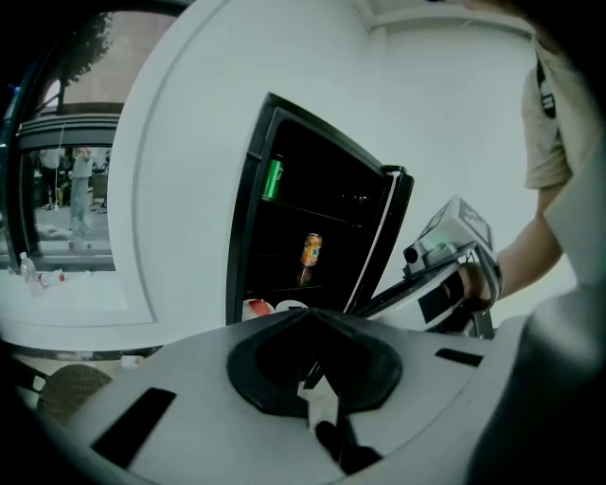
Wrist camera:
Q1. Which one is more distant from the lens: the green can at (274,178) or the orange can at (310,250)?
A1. The orange can, it's more distant.

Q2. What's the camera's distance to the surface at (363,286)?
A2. 0.412 m.

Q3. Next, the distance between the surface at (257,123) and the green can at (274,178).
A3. Just about 0.165 m.

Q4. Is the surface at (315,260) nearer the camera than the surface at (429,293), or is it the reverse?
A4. Looks like the surface at (429,293).

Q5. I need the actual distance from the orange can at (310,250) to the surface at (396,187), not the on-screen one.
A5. Around 0.332 m, point to point.

